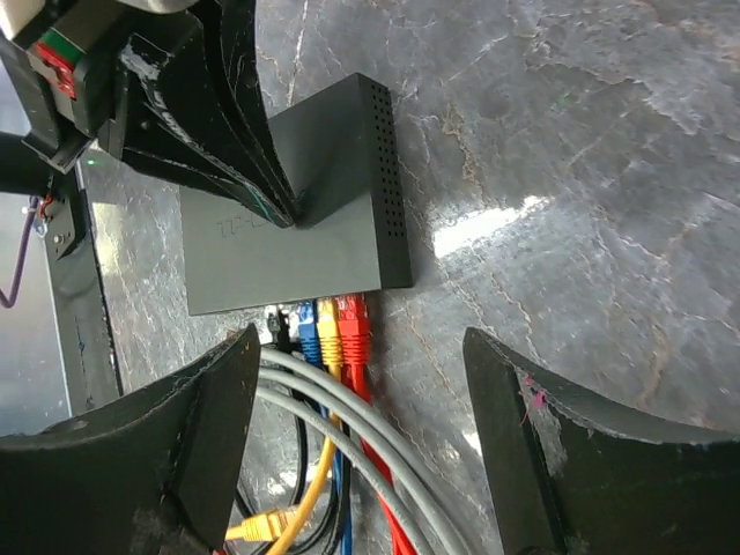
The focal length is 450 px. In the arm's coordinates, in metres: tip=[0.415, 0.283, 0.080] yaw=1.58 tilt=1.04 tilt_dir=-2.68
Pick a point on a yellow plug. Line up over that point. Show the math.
Yellow plug: at (266, 526)
Where the gripper would land: (453, 326)
Offset right in the picture ≈ -0.090 m
Offset up in the picture ≈ -0.104 m
Picture right, in the arm's axes = (cos(yaw), sin(yaw)) = (cos(1.58), sin(1.58)) = (-0.009, 1.000)
Picture up, in the arm's axes = (-sin(yaw), cos(yaw)) = (-1.000, -0.009)
Move = offset right · picture right + offset up · picture up = -0.090 · (-0.009, 1.000) + (-0.104) · (-1.000, -0.009) = (0.105, -0.089) m
Target = tip + move = (0.415, 0.283) + (0.105, -0.089) = (0.520, 0.194) m
Distance to move = √(0.105² + (-0.089)²) = 0.138 m
Already lined up (within 0.02 m)? 0.138 ≥ 0.02, so no
